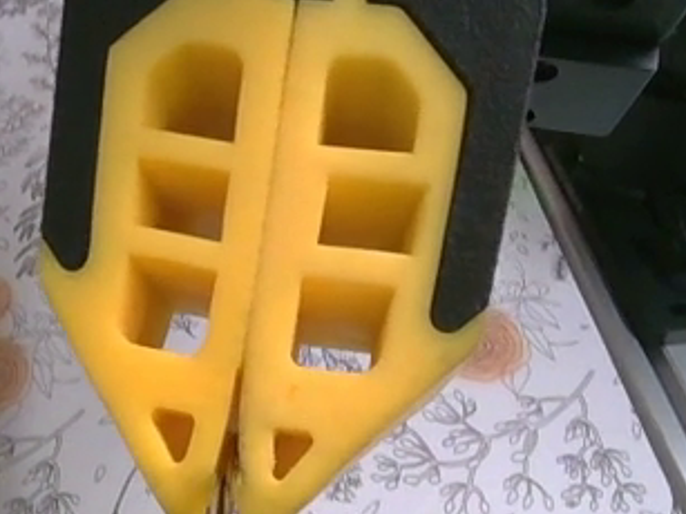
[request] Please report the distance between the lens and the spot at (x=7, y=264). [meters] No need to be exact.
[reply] Roughly 0.38 m.
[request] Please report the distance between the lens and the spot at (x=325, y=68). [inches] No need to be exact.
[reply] Roughly 4 in.
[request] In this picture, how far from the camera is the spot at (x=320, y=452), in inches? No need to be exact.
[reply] Roughly 4 in.
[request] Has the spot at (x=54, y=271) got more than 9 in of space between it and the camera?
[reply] No.
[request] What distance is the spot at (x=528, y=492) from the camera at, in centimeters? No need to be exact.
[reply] Roughly 32 cm.
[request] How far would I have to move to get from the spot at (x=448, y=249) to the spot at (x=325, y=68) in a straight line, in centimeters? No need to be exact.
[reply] Roughly 2 cm.
